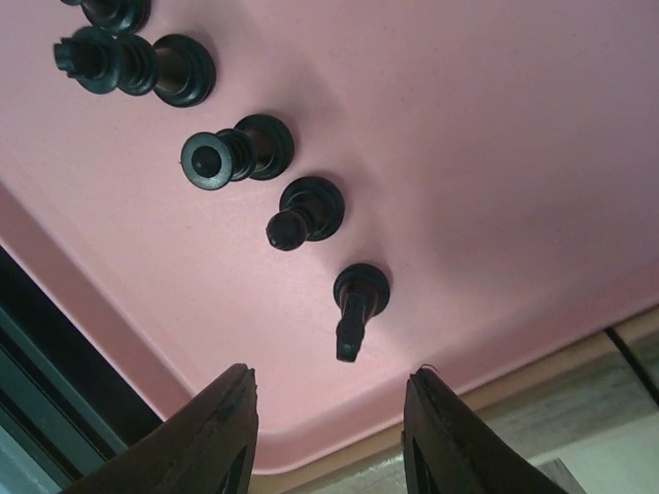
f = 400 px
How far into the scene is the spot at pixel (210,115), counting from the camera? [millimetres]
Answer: approx. 121 millimetres
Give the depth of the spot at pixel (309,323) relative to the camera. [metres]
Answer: approx. 0.137 metres
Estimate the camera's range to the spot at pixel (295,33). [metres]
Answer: approx. 0.109 metres
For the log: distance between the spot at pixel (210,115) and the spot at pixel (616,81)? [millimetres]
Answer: approx. 108 millimetres
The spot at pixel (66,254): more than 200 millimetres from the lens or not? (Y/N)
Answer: N
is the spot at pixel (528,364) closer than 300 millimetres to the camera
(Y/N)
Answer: Y
